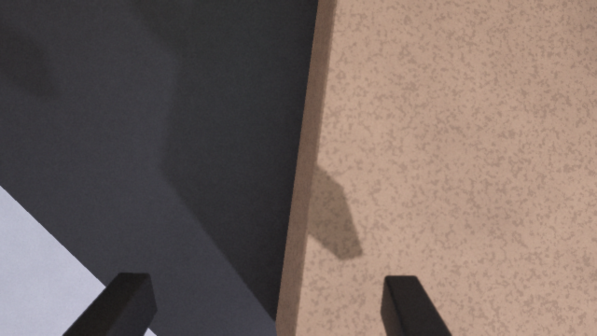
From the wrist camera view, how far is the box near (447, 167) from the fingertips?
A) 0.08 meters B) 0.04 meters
A
